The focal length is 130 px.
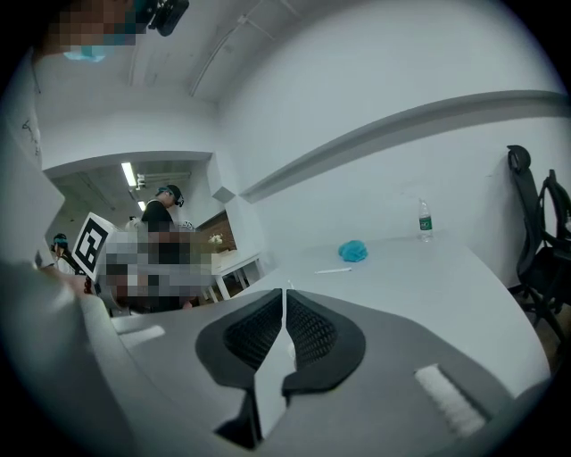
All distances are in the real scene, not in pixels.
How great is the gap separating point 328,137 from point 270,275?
982mm

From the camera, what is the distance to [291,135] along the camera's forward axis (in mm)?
990

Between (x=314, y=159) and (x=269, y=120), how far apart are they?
59.1cm

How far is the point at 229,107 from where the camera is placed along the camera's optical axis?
138.5 cm

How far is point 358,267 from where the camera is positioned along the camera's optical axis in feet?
1.82

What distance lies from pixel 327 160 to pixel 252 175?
78.7 cm

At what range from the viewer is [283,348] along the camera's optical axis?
27.4cm

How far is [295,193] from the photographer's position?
124.2cm

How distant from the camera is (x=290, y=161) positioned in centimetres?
105.0

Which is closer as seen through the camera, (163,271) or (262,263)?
(163,271)

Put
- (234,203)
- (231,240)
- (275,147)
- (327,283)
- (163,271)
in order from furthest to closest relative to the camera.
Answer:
(231,240) > (234,203) > (275,147) > (327,283) > (163,271)

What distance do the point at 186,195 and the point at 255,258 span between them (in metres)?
3.37

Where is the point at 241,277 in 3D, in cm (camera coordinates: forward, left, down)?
(201.7, 70.7, 81.2)

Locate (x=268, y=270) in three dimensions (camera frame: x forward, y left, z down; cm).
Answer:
(171.9, 23.3, 58.9)

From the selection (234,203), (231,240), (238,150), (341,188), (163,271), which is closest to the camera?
(163,271)

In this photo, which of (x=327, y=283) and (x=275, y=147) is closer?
(x=327, y=283)

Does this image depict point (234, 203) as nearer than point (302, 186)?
No

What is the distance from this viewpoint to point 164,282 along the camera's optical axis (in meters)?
0.12

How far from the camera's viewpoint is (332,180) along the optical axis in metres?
1.00

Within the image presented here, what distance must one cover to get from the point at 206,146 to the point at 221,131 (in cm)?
37.9

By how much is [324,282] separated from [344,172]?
31.49 inches

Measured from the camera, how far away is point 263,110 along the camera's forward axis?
109.3 centimetres

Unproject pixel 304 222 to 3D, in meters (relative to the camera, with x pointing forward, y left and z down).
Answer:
(1.245, -0.175, -0.032)
